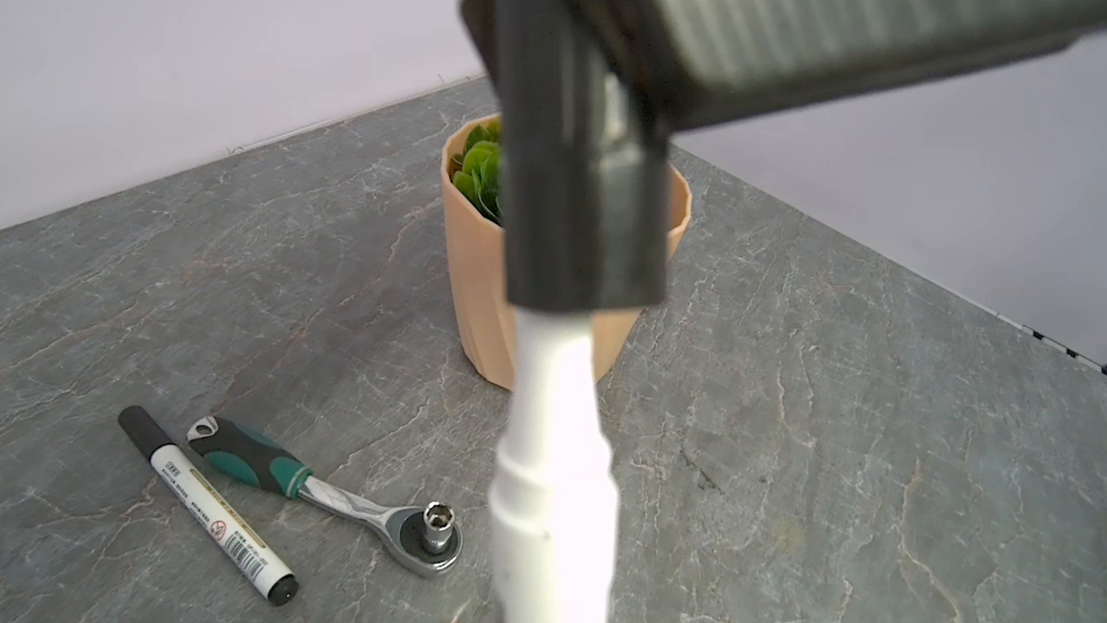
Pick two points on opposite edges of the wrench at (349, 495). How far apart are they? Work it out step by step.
Physical size ~ 15.2 cm
Edges: (202, 418), (458, 553)
Apparent size = sqrt((458 - 202)**2 + (553 - 418)**2) = 289 px
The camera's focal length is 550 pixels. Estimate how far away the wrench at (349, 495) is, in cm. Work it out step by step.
Depth = focal length * physical size / apparent size = 550 * 15.2 / 289 = 28.9 cm
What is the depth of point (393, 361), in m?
0.36
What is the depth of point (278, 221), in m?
0.43
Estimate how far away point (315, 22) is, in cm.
50.3
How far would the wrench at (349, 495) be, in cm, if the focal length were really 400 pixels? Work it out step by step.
Depth = focal length * physical size / apparent size = 400 * 15.2 / 289 = 21.0 cm
